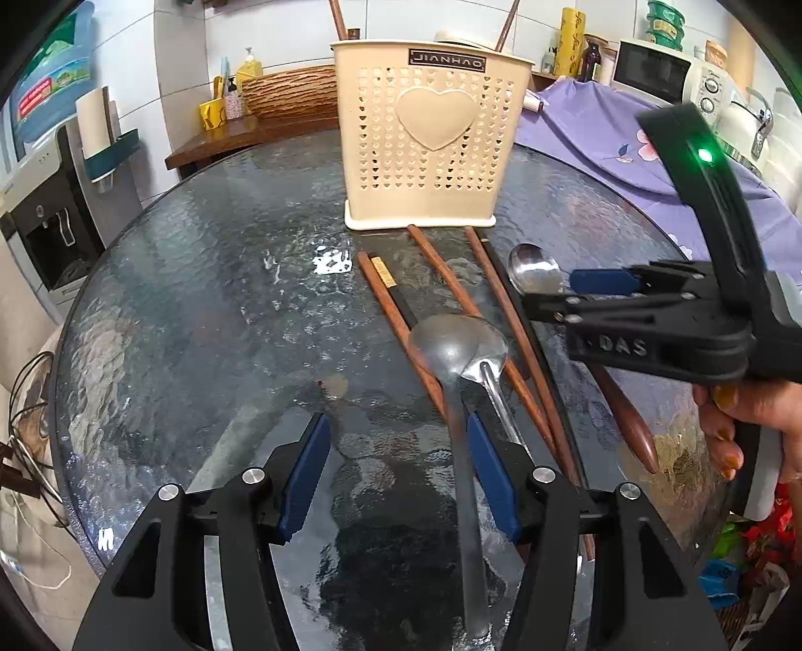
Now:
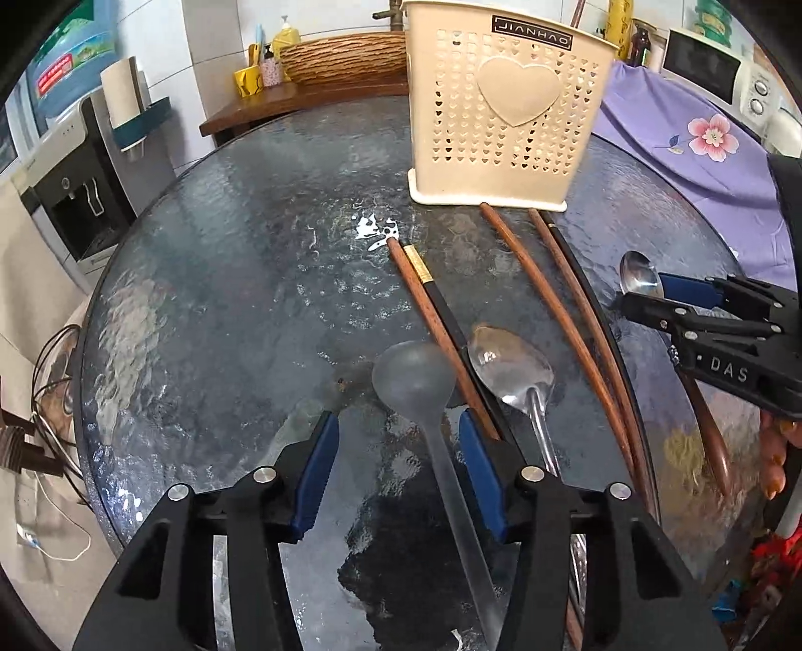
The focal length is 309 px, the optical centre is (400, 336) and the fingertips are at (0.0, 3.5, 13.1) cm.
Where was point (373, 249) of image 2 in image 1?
[315, 274]
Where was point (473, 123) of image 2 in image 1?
[396, 151]
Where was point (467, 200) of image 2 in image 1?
[397, 223]
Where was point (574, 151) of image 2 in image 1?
[496, 168]
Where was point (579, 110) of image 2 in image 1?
[497, 128]
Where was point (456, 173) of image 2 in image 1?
[384, 198]
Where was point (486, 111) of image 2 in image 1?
[407, 139]
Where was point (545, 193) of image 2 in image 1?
[472, 210]
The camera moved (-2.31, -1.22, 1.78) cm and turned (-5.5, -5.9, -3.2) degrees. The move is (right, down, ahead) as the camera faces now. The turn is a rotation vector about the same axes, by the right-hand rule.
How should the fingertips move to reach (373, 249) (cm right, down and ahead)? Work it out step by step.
In image 1: (315, 274)
Lens distortion: too large to triangulate
Depth by eye ~ 19.0 cm
Right of the camera ~ -1.7 cm
Down from the camera ~ -5.6 cm
From the fingertips = (right, down, depth) - fingertips = (-1.7, -5.6, 19.0) - (0.0, 3.5, 13.1) = (-1.7, -9.1, 5.9) cm
Between the fingers? no
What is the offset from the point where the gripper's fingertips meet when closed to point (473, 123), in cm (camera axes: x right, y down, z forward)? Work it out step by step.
In image 1: (396, 151)
Lens distortion: too large to triangulate
Depth by eye ~ 16.2 cm
Right of the camera ~ 4.8 cm
Down from the camera ~ -13.9 cm
From the fingertips = (right, down, depth) - fingertips = (4.8, -13.9, 16.2) - (0.0, 3.5, 13.1) = (4.8, -17.4, 3.1) cm
Between the fingers? no
